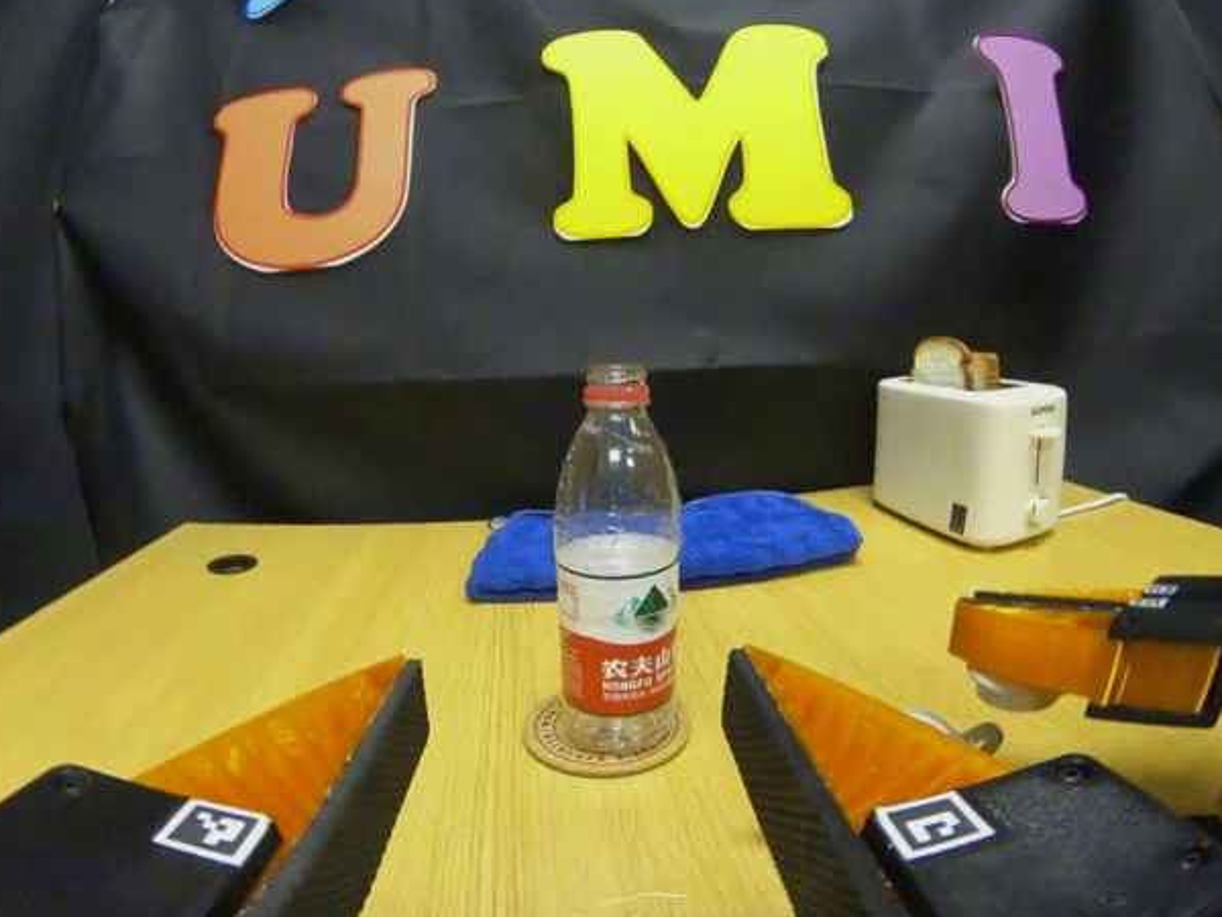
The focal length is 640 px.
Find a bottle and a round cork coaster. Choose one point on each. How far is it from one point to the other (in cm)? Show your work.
Bottle: pixel (620, 490), depth: about 27.1 cm
Round cork coaster: pixel (593, 765), depth: about 26.8 cm
Gap in the image plane: about 16.0 cm
Depth gap = 27.1 - 26.8 = 0.3 cm
Straight-line distance = sqrt(gap in the image plane^2 + depth gap^2) = sqrt(16.0^2 + 0.3^2) = 16.0 cm
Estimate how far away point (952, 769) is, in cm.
7.9
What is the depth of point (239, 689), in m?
0.325
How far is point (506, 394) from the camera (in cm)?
68.4
